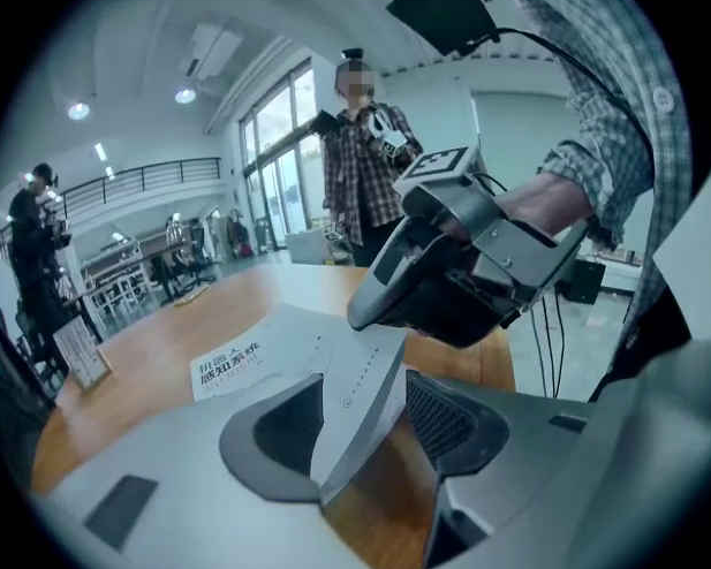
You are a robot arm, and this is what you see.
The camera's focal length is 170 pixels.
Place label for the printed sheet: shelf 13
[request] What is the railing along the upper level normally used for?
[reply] Stopping people from falling
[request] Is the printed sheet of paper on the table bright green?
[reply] No, the printed sheet of paper is white.
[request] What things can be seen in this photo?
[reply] Table, paper, grippers, people, windows, railing, ceiling lights
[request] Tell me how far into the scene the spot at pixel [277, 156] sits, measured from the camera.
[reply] 3.33m.
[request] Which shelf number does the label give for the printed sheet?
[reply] The label says the printed sheet goes on shelf 13.
